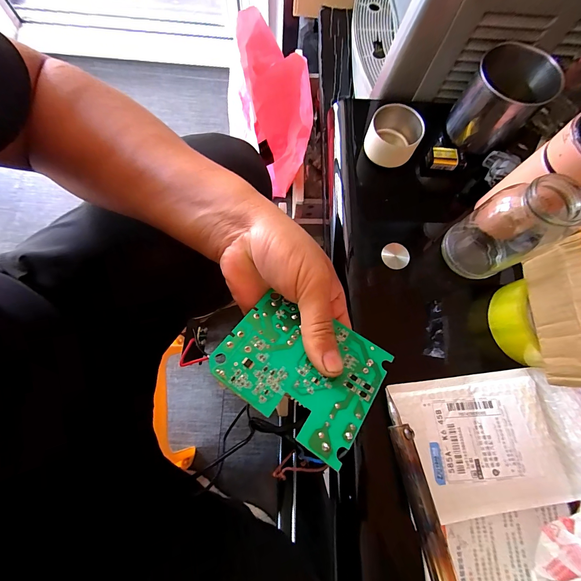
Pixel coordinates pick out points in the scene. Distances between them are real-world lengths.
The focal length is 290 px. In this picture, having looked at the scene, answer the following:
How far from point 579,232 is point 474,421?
0.202 meters

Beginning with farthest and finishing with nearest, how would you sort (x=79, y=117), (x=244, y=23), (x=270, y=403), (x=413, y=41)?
(x=244, y=23) > (x=413, y=41) > (x=79, y=117) > (x=270, y=403)

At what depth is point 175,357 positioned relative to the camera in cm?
70.5

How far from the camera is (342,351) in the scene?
203mm

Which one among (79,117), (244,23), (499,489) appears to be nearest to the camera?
(79,117)

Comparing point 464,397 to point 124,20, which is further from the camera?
point 124,20

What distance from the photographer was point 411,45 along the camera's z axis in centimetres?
36.5

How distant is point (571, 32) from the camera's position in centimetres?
34.4

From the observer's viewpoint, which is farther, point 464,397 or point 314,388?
point 464,397

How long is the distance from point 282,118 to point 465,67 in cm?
33.3

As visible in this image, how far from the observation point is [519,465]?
0.287 meters

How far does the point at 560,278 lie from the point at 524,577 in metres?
0.285

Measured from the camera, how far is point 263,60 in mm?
504

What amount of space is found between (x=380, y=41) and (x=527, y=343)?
50.6 cm

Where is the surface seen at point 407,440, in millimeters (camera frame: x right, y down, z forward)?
(63, 81, 158)

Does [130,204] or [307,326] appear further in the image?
[130,204]

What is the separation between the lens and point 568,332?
26.5 cm

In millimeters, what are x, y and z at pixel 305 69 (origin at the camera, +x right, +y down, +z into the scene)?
(26, -378, 501)

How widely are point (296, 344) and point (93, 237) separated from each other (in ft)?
0.870

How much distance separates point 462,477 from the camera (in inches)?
11.01

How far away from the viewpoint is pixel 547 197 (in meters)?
0.294

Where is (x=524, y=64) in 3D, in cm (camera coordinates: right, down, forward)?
(28.1, -27.0, 35.1)

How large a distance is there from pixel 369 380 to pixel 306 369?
1.65 inches
